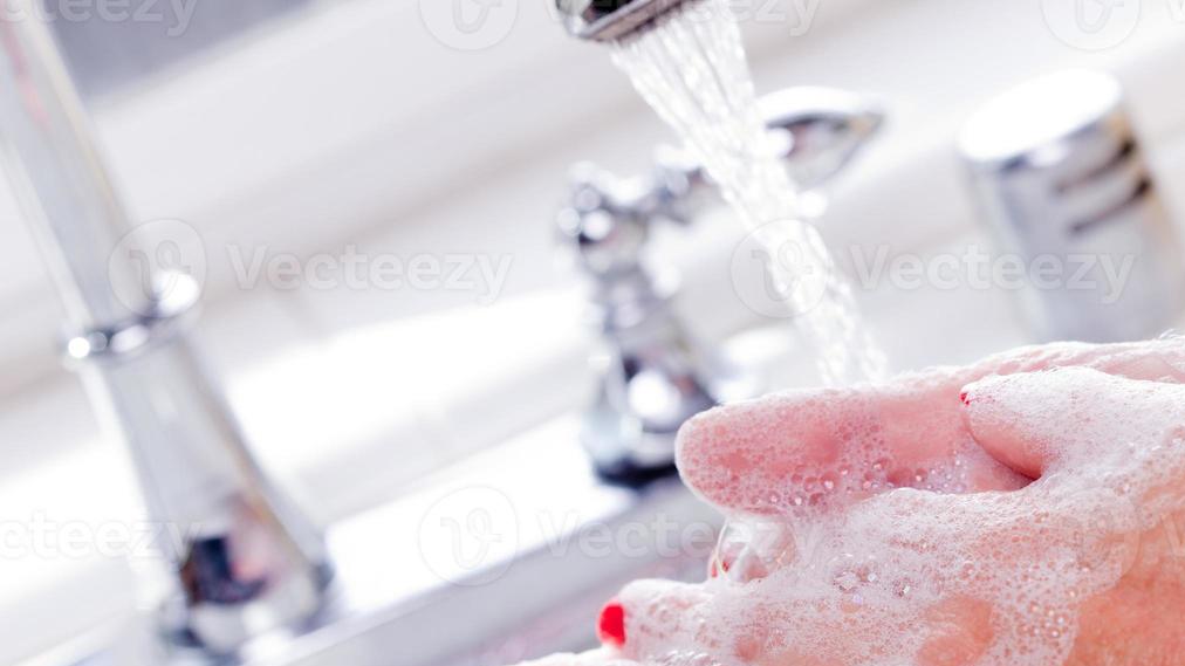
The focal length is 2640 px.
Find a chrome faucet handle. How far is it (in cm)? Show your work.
Location: (645, 294)
Endpoints: (584, 439), (787, 88)
Size in the image = √((787 − 584)² + (439 − 88)²) = 405 px
Physical size ≈ 9.5 cm
Distance from the camera = focal length × physical size / size in the image = 2640 × 9.5 / 405 = 61.9 cm
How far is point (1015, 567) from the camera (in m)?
0.496
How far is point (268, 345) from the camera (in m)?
0.750
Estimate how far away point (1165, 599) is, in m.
0.478
